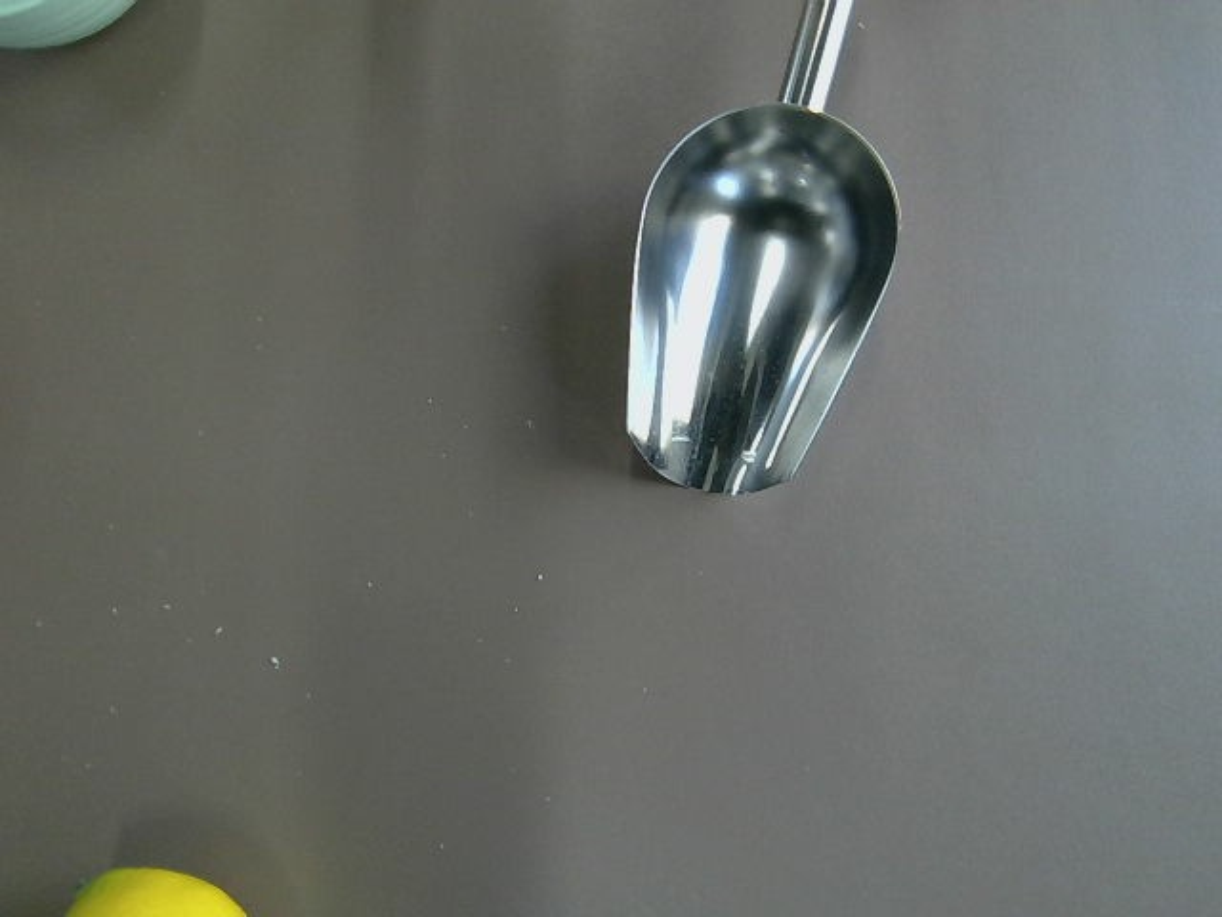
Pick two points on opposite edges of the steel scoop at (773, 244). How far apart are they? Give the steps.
Physical size ≈ 9.4 cm
Endpoints: (640, 228), (892, 259)
Apparent size = √((892 − 640)² + (259 − 228)²) = 254 px
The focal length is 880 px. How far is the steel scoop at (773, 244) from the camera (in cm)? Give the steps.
Depth = focal length × physical size / apparent size = 880 × 9.4 / 254 = 32.6 cm
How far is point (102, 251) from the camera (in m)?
0.383
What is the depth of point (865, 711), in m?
0.344
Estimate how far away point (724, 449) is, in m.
0.348
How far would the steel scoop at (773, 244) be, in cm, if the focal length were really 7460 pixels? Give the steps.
Depth = focal length × physical size / apparent size = 7460 × 9.4 / 254 = 276.1 cm
